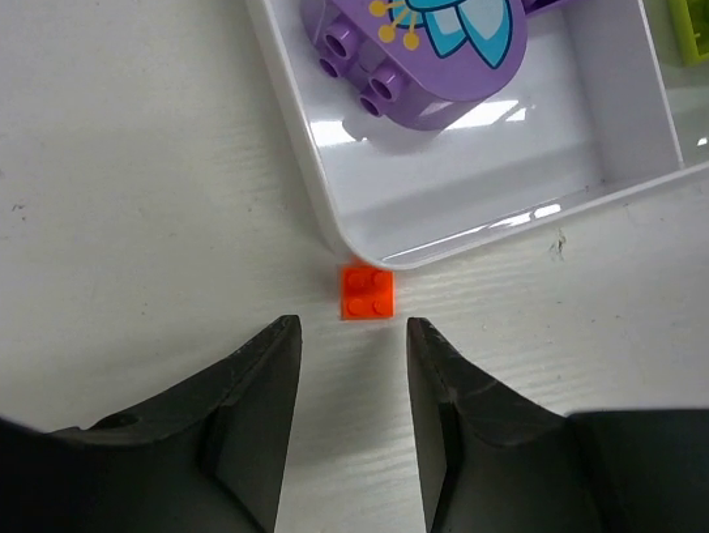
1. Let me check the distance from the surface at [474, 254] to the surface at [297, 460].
3.4 inches.
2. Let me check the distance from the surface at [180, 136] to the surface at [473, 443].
5.1 inches.
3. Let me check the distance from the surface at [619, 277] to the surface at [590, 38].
3.2 inches.
